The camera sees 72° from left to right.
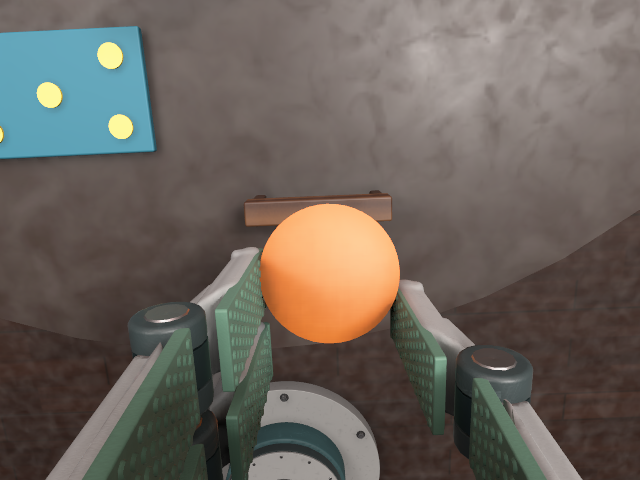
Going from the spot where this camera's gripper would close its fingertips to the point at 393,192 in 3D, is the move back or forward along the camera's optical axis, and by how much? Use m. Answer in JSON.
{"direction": "forward", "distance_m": 0.222}

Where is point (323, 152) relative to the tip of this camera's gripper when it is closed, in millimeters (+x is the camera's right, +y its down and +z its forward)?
(-1, -114, 214)

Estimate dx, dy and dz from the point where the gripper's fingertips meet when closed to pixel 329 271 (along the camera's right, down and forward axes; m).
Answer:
(-0.001, -0.025, -0.001)

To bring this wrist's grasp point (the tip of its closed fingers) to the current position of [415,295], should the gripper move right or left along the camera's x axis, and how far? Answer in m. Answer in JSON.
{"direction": "right", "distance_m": 0.033}

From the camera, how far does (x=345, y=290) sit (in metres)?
0.171

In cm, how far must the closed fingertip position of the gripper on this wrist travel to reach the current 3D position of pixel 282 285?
2.7

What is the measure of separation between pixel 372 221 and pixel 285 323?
0.053 m

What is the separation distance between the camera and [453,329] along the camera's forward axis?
0.156 metres

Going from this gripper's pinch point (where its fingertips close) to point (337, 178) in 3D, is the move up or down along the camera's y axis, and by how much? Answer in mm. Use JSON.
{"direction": "up", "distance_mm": 92}

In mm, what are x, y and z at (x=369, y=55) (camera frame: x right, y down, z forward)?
(41, -154, 367)

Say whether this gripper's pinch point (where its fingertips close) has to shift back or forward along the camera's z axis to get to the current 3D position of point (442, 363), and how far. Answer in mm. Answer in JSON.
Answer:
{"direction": "back", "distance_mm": 46}

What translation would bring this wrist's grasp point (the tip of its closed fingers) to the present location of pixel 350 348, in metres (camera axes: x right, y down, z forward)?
(0.085, 0.279, 1.107)

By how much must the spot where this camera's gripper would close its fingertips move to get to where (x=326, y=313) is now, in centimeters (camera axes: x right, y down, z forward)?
(-0.2, -0.8, 0.0)

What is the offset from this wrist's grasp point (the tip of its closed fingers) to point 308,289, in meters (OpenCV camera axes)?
(-0.009, -0.018, 0.000)

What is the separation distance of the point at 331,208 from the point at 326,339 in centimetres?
5.2

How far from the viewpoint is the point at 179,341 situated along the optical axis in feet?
0.340

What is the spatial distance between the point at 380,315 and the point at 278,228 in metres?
0.053

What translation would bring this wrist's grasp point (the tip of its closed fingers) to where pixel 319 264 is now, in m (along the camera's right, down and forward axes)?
(-0.004, -0.027, -0.001)

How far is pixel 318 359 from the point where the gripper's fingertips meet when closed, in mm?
1158

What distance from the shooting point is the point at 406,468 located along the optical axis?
137.8 centimetres
